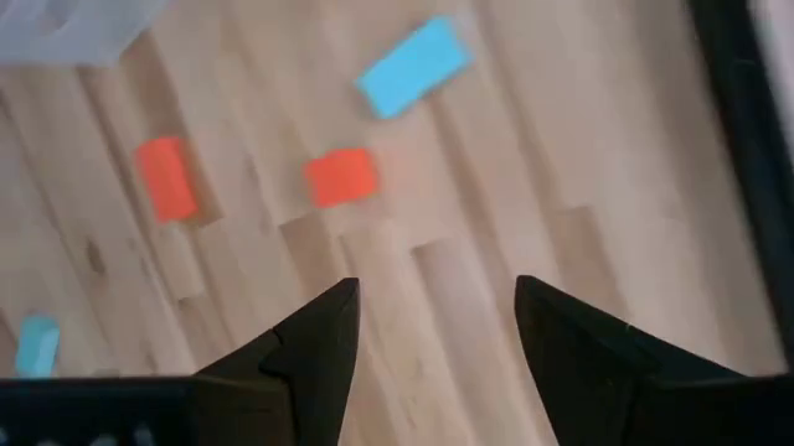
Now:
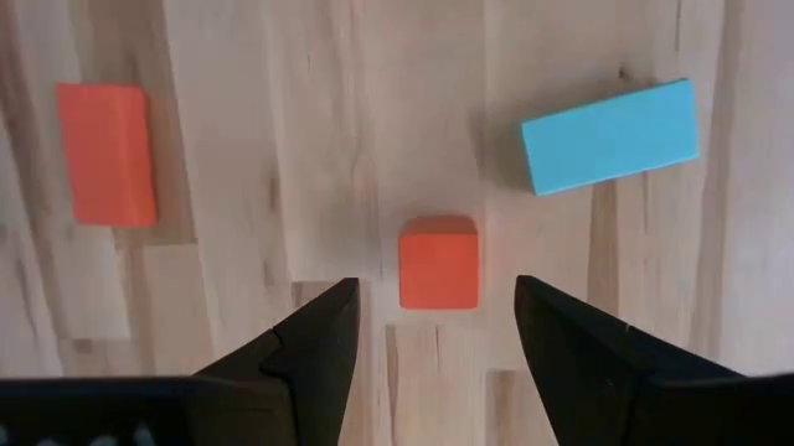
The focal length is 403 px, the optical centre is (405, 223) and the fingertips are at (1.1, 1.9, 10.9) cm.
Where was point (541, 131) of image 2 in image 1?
[375, 78]
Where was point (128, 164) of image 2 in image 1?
[175, 178]
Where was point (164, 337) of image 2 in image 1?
[223, 285]
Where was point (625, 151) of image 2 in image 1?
[424, 70]
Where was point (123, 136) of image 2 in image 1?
[169, 164]
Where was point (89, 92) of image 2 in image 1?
[149, 147]
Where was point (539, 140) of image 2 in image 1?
[375, 83]
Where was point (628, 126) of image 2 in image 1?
[418, 55]
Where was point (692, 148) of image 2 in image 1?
[461, 53]
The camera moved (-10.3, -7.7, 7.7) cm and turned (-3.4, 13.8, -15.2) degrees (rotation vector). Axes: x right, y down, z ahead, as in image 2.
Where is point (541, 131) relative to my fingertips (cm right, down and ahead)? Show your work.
In image 1: (375, 78)
Lens distortion: small
Without the rotation = (375, 78) rotated by (3.4, -13.8, 15.2) degrees = (319, 28)
Disparity in x = 319 - 541 = -222 px
Pixels from centre = 319 - 405 = -86 px
Depth = (focal length · move right - pixels from centre · move ahead) / disparity = (403 · (-10.3) - (-86) · 7.7) / (-222) = (-4150.9 - (-662.2)) / (-222) = -3488.7 / (-222) = 15.7 cm
Right of the camera = (x - centre x) · depth / focal length = (541 - 405) · 15.7 / 403 = 5.3 cm
Down from the camera = (y - centre y) · depth / focal length = (131 - 223) · 15.7 / 403 = -3.6 cm
From the fingertips = (right, down, depth) - fingertips = (5.3, -3.6, 15.7) - (1.1, 1.9, 10.9) = (4.2, -5.5, 4.8) cm
Between the fingers? no
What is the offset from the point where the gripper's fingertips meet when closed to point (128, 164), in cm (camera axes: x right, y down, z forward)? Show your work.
In image 1: (175, 178)
Lens distortion: small
Without the rotation = (175, 178) rotated by (3.4, -13.8, 15.2) degrees = (48, 57)
Disparity in y = 57 - 164 = -107 px
Pixels from centre = 57 - 223 = -166 px
Depth = (focal length · move down - pixels from centre · move ahead) / disparity = (403 · (-7.7) - (-166) · 7.7) / (-107) = (-3103.1 - (-1278.2)) / (-107) = -1824.9 / (-107) = 17.1 cm
Right of the camera = (x - centre x) · depth / focal length = (128 - 405) · 17.1 / 403 = -11.8 cm
Down from the camera = (y - centre y) · depth / focal length = (164 - 223) · 17.1 / 403 = -2.5 cm
From the fingertips = (right, down, depth) - fingertips = (-11.8, -2.5, 17.1) - (1.1, 1.9, 10.9) = (-12.9, -4.4, 6.2) cm
Between the fingers? no
